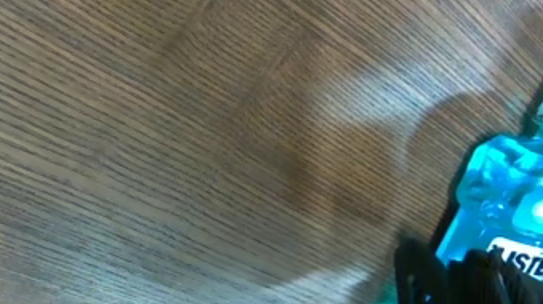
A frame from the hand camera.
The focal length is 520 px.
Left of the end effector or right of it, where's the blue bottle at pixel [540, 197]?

right

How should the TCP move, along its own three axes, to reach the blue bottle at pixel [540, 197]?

right: 141 millimetres, down: 57 millimetres, forward: 99 millimetres

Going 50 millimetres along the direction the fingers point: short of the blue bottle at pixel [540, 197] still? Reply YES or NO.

YES

